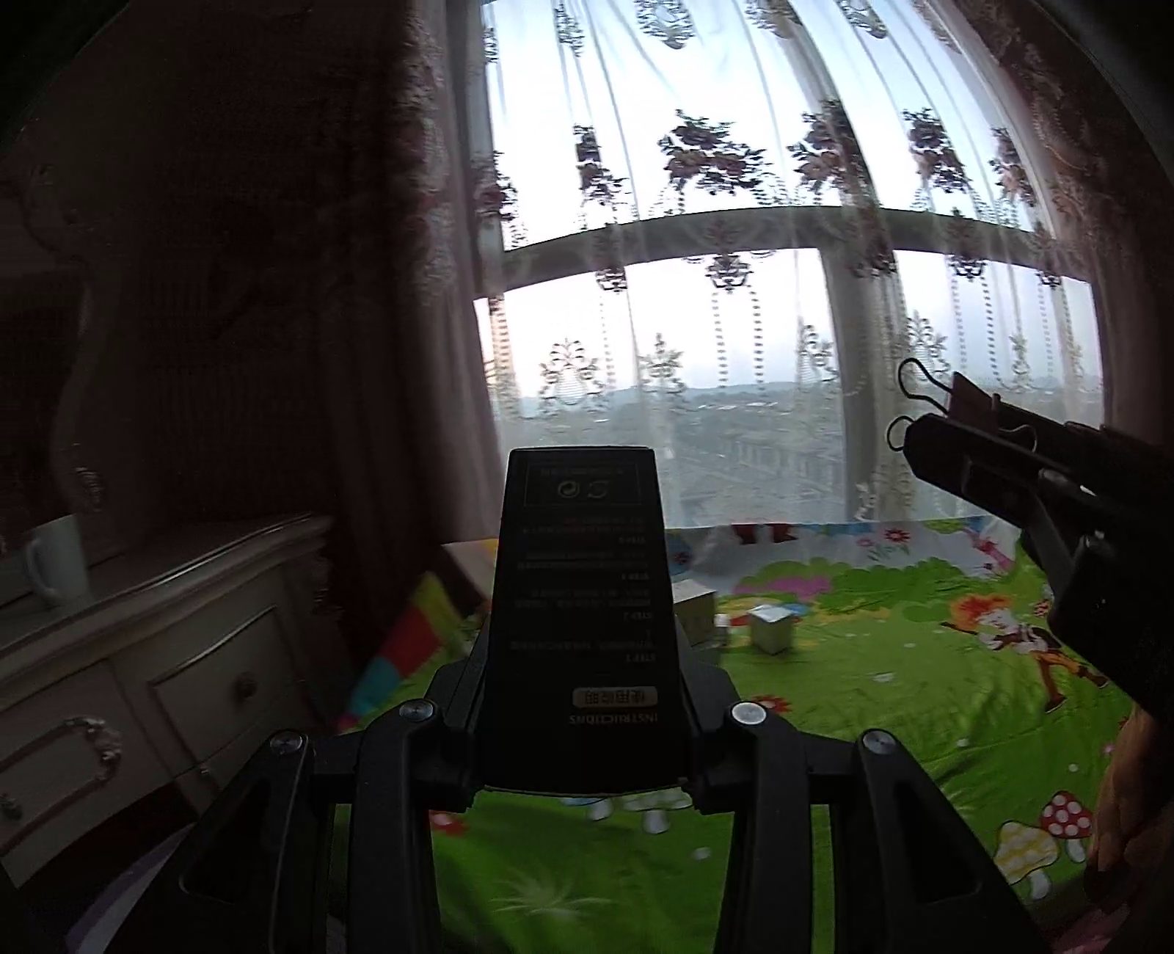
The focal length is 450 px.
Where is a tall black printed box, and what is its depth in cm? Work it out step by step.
Location: (584, 624)
Endpoints: (489, 622), (674, 622)
Span in the image = 674 - 489 = 185 px
Real span ≈ 3.9 cm
Distance = focal length · real span / span in the image = 450 · 3.9 / 185 = 9.5 cm
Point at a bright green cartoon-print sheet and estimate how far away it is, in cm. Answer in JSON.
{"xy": [920, 697], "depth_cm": 30.2}
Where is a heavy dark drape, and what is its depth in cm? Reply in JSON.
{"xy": [294, 293], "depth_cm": 52.0}
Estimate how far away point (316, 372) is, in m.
0.528
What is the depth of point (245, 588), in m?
0.422
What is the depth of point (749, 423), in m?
0.682
